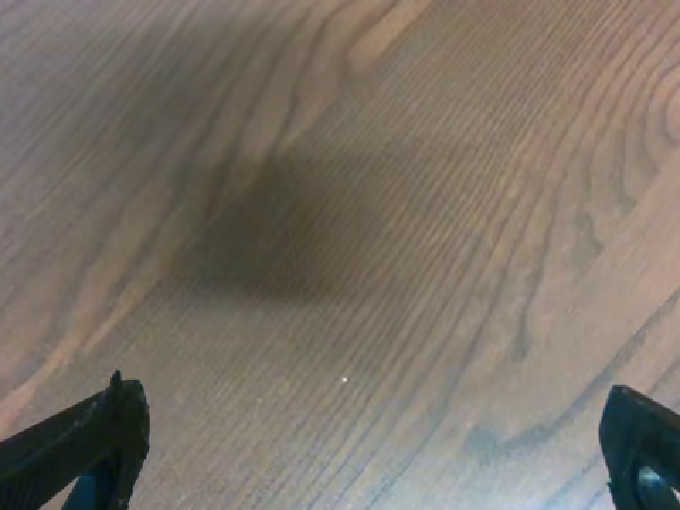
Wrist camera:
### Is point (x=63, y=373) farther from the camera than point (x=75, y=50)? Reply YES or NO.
NO

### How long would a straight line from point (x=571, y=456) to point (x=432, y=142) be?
19.0 cm

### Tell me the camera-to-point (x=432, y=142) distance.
27.5 cm

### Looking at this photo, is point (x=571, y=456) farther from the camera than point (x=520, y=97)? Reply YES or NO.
NO

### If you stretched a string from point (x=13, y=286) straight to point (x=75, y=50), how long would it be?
15.4 cm

